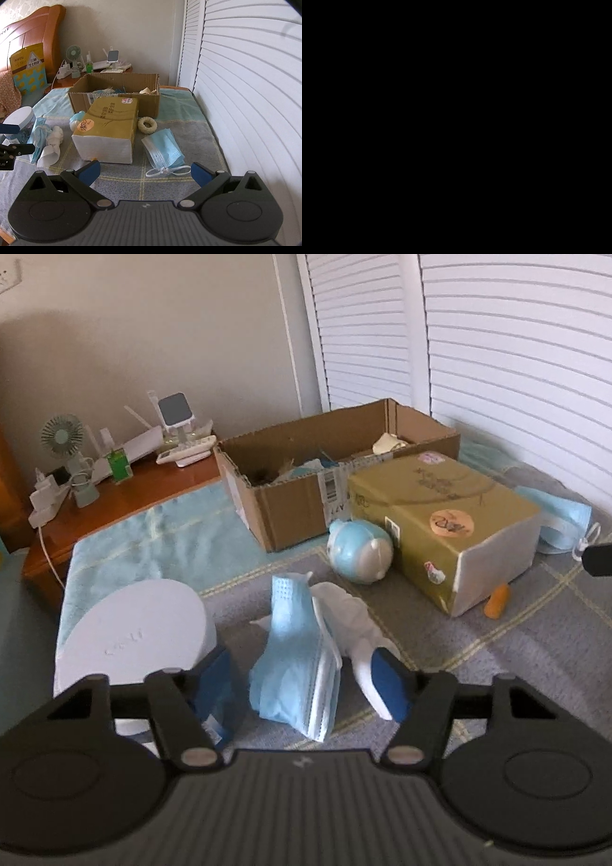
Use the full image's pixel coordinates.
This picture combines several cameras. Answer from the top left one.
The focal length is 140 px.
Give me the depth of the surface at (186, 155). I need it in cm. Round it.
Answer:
Roughly 24 centimetres.
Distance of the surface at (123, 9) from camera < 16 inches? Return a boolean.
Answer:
False
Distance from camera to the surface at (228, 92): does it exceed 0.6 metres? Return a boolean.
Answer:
False
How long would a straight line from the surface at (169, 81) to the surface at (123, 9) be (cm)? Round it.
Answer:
Roughly 64 centimetres.
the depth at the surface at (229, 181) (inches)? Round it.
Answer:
Roughly 3 inches.
